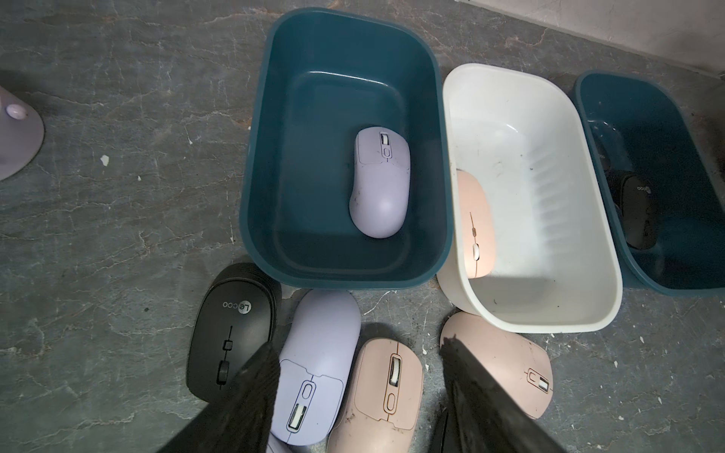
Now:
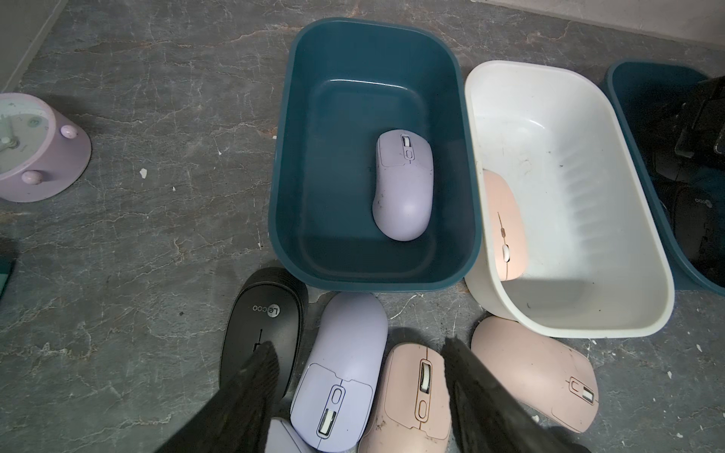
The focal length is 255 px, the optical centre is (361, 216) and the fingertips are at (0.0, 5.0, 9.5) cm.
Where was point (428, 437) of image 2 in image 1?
[395, 428]
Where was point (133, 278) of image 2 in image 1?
[92, 272]
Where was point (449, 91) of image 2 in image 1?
[428, 91]
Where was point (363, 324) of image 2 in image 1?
[336, 320]
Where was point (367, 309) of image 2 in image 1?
[341, 305]
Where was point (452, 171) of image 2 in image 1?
[428, 171]
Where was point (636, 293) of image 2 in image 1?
[590, 290]
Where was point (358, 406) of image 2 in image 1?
[328, 401]
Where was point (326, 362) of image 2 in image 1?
[297, 358]
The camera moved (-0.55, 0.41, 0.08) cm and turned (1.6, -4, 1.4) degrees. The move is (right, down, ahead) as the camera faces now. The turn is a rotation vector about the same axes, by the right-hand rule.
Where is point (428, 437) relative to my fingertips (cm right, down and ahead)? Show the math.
In image 1: (395, 428)
Lens distortion: small
Without the rotation = (395, 428) rotated by (-1.6, 4, -1.4) degrees = (420, 442)
Shift in x = 420 - 428 = -8 px, too small to triangulate
Depth ~ 17.9 cm
Right of the camera ~ 4.7 cm
Down from the camera ~ 14.6 cm
From the fingertips = (right, down, depth) - fingertips = (4.7, 14.6, 17.9) - (0.0, 5.0, 9.5) = (4.7, 9.6, 8.4) cm
Between the fingers? no
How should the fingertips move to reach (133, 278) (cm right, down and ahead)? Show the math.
In image 1: (92, 272)
Lens distortion: small
Without the rotation = (92, 272) rotated by (-1.6, 4, -1.4) degrees = (127, 281)
Shift in x = 127 - 133 = -6 px, too small to triangulate
Depth ~ 22.1 cm
Right of the camera ~ -19.9 cm
Down from the camera ~ 5.1 cm
From the fingertips = (right, down, depth) - fingertips = (-19.9, 5.1, 22.1) - (0.0, 5.0, 9.5) = (-19.9, 0.1, 12.6) cm
Between the fingers? no
